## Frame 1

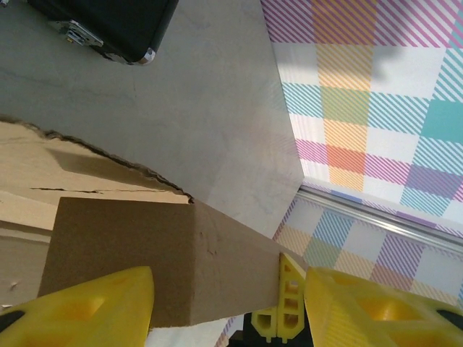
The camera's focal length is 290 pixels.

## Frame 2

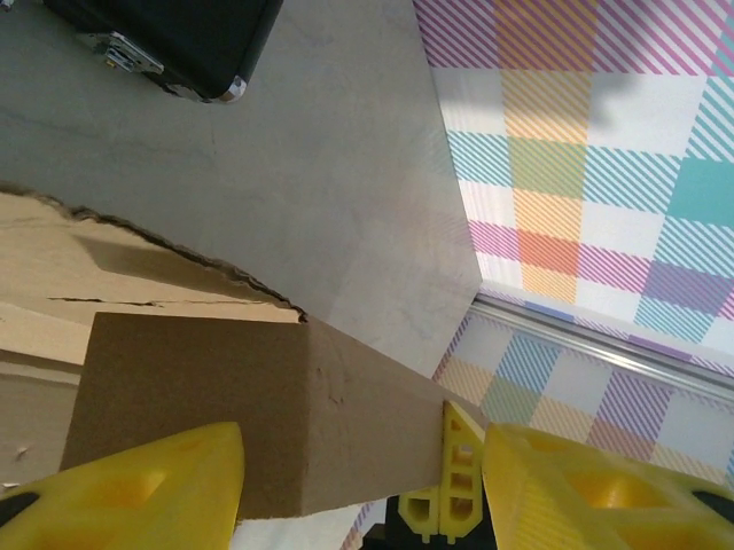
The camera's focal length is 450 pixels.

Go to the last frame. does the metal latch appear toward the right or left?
left
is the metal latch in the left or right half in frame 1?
left
